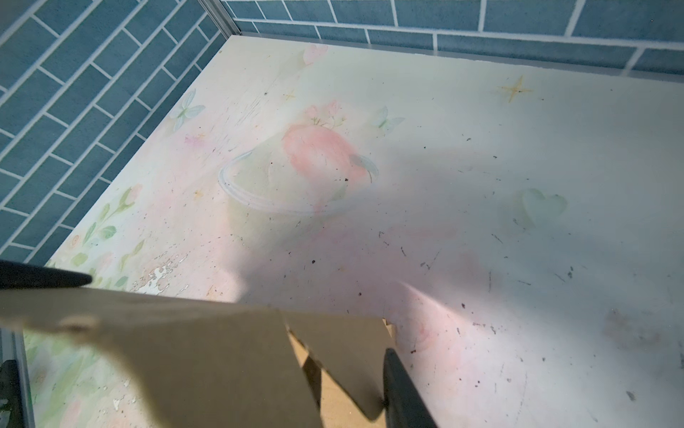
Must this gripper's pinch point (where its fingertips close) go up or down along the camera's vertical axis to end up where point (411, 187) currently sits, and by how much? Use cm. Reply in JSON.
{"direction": "up", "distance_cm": 8.9}

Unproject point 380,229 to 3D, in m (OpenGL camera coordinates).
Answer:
(0.036, -0.006, -0.266)

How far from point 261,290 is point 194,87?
20.94 inches

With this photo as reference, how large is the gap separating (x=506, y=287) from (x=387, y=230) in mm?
116

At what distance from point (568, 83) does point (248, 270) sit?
0.412 meters

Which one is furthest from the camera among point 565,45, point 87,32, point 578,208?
point 87,32

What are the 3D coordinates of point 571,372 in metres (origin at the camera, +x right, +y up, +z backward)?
(0.161, -0.099, -0.173)

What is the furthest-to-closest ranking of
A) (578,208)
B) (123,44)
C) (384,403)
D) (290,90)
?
1. (123,44)
2. (290,90)
3. (578,208)
4. (384,403)

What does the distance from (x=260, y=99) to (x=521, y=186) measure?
43.5 centimetres

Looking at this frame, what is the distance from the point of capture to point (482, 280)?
21.4 cm

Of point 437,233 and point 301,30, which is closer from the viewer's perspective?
point 437,233

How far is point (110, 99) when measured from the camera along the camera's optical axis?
531mm

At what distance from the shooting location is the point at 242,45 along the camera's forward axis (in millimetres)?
558

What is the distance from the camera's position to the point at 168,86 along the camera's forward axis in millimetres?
596

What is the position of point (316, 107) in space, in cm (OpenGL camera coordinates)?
(-5.0, 17.3, -38.3)

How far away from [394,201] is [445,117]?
0.118m

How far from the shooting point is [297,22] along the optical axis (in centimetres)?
49.4

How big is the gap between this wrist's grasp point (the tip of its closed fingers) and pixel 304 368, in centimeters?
1.8

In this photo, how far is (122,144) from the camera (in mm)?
572

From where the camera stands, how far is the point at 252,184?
36.6 cm

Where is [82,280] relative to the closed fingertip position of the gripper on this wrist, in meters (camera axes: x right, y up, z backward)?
(-0.110, 0.028, -0.006)

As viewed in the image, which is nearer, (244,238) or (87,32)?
(244,238)

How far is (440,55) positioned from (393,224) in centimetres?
25.9

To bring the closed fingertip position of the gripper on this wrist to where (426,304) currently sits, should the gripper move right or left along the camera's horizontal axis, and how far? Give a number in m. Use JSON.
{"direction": "right", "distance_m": 0.073}

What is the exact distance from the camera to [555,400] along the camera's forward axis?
17.0 centimetres

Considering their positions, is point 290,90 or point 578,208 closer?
point 578,208

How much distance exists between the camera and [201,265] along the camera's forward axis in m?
0.340
